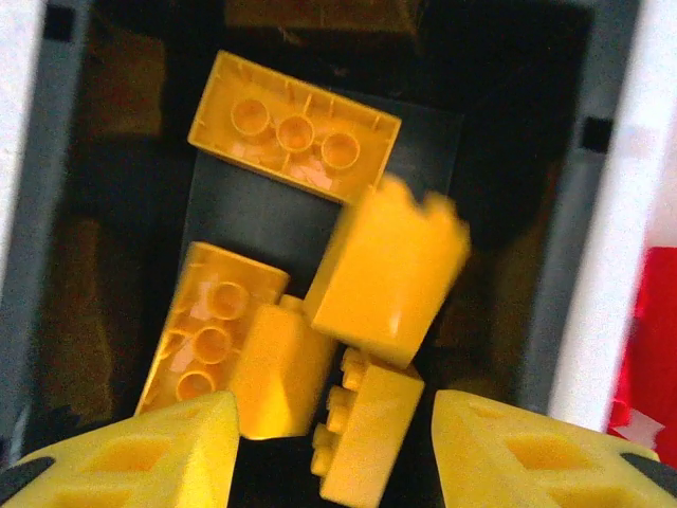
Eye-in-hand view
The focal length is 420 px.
Estimate the camera's range to the black bin near <254, 217>.
16.1 centimeters.

Would you say point <674, 316> is behind point <609, 278>, depth-wise, from the camera's view? (Y/N)
Y.

Is point <514, 435> nearer to the camera than point <357, 274>, or the other way round?
Point <514, 435>.

Quick one: depth of point <542, 138>?
10.1 centimeters.

What depth would a depth sensor at the camera report for point <563, 183>?
9.0 centimeters.

is point <34, 422> further away than 4 centimeters from cam
(Y/N)
Y.

